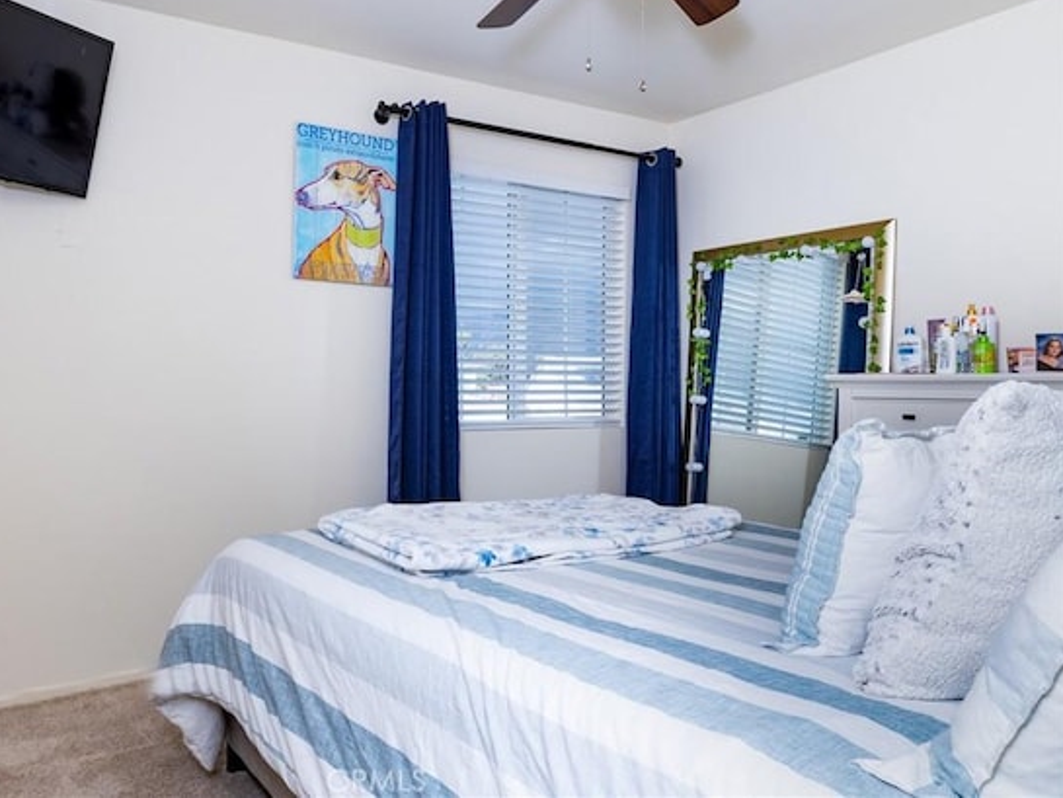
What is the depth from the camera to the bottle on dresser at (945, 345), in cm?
293.4
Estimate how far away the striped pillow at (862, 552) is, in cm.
135.7
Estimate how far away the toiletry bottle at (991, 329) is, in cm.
288.5
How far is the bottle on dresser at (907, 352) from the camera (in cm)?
308.0
